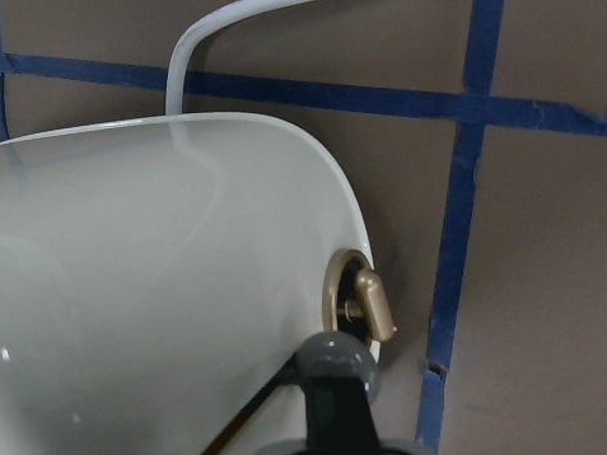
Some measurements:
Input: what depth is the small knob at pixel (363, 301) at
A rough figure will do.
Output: around 19 cm
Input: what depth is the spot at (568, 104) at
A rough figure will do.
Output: around 19 cm
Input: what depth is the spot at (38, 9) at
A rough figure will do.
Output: around 28 cm
